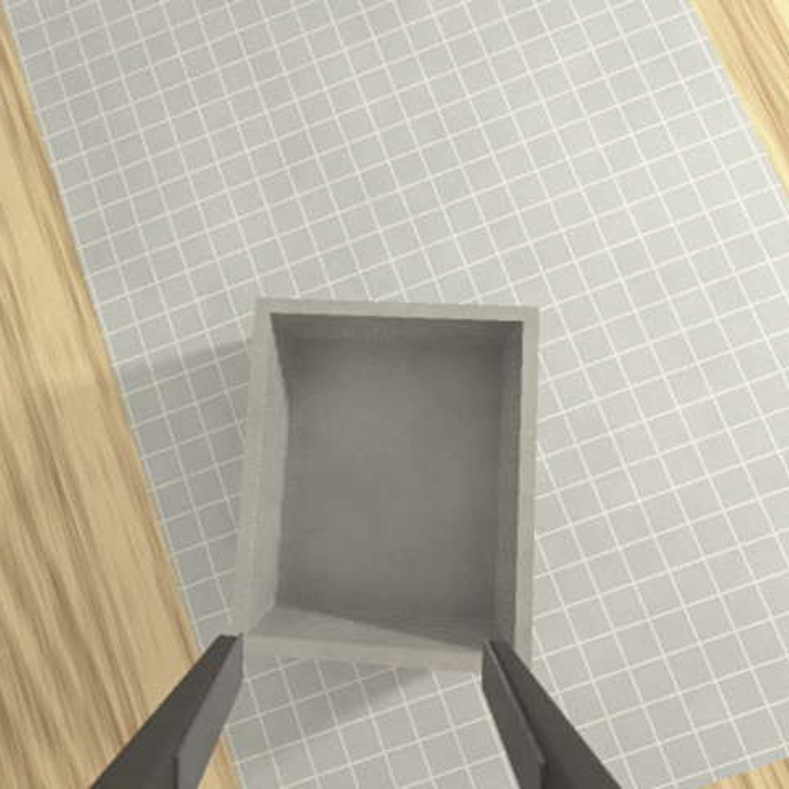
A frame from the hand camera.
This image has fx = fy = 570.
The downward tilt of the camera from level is 83 degrees.
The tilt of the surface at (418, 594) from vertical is 90 degrees.
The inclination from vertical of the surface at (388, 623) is 0 degrees.
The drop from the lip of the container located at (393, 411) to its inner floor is 5.2 cm.
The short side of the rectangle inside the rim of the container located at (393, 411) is 10.4 cm.
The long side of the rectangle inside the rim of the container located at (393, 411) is 13.0 cm.
